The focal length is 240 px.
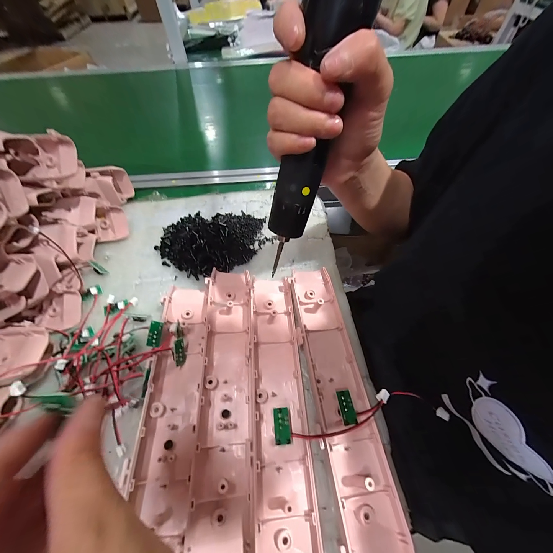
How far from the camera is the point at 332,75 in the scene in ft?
0.449

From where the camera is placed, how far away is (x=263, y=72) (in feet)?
2.608

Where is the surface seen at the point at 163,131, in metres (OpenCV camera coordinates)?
(-0.486, -0.620, 1.032)

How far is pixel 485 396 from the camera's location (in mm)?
153

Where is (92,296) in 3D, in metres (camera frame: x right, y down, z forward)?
(-0.247, 0.028, 0.324)

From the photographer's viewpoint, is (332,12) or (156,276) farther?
(156,276)

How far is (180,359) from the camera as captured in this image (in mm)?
264

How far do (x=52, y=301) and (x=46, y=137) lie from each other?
0.205 meters

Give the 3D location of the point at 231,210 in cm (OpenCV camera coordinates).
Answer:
(-7.7, -11.2, 41.1)

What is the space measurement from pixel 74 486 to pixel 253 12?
1.623 meters

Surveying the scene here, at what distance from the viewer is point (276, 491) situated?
0.689 feet

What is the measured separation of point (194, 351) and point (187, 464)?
10.4cm

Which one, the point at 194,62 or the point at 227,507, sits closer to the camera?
the point at 227,507

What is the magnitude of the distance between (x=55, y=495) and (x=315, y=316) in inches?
9.80

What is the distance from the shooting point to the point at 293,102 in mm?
150

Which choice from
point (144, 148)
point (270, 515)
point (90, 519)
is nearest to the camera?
point (90, 519)

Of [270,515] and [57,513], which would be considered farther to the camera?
[270,515]

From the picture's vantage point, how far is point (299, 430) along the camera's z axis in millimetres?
231

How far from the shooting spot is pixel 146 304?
31.8cm

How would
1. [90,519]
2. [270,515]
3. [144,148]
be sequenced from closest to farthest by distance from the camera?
[90,519]
[270,515]
[144,148]

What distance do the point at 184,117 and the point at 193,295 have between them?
3.169ft

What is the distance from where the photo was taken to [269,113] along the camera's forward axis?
160 millimetres

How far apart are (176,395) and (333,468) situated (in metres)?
0.168
